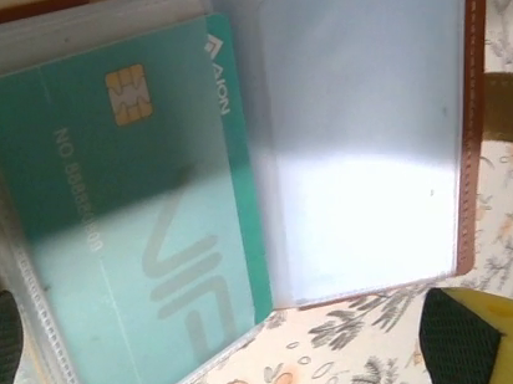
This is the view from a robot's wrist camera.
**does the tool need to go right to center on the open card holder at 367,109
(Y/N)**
Y.

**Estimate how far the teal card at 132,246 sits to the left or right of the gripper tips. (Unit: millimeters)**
left 19

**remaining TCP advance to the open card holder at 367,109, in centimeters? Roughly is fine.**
5

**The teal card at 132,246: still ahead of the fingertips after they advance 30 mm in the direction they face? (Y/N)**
N.

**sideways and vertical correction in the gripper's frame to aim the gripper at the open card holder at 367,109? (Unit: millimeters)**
right 39, up 23

